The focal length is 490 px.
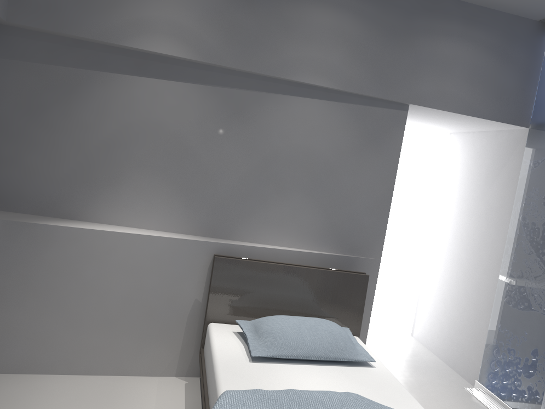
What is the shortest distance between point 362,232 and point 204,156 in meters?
1.21

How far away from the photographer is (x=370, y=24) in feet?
10.5

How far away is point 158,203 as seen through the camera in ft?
10.3

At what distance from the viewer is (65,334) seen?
2893mm

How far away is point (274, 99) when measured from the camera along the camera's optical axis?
3190mm

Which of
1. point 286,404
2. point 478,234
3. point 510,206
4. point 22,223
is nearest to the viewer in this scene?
point 286,404

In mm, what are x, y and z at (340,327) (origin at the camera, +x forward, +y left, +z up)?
(2872, -405, -727)

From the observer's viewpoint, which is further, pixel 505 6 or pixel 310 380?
pixel 505 6

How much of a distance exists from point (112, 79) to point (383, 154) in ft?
6.07

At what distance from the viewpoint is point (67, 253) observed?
2.84 m

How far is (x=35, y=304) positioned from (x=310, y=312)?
5.46 ft

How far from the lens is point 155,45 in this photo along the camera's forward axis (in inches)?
116

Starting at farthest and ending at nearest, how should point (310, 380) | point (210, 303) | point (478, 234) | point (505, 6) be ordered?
point (478, 234) > point (505, 6) > point (210, 303) > point (310, 380)

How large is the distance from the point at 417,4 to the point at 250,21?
1.14 metres

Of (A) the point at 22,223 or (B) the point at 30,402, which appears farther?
(A) the point at 22,223

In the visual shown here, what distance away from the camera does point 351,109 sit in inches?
130

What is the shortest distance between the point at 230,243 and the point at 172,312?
1.85ft

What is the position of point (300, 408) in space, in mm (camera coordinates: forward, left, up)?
(1998, -117, -838)

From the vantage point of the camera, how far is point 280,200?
327 centimetres

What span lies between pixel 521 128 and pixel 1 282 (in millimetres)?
3641

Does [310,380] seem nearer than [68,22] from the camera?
Yes

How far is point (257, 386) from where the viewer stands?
225 centimetres

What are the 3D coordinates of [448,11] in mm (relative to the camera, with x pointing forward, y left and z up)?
(3309, -1199, 1313)
